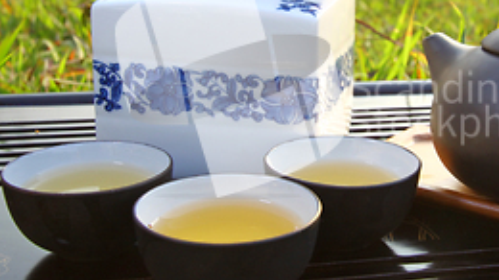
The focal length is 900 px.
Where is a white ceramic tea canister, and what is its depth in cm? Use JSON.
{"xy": [231, 41], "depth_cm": 39.1}
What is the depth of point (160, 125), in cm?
40.8
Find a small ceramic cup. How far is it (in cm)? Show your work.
Location: (223, 257)
Edge pixels: (139, 242), (315, 236)
Size in pixels = √((315 − 139)² + (242 − 236)²) = 176 px
Physical size ≈ 5.7 cm
Depth = focal length × physical size ÷ size in pixels = 900 × 5.7 ÷ 176 = 29.1 cm
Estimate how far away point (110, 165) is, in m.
0.36
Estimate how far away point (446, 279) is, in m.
0.33
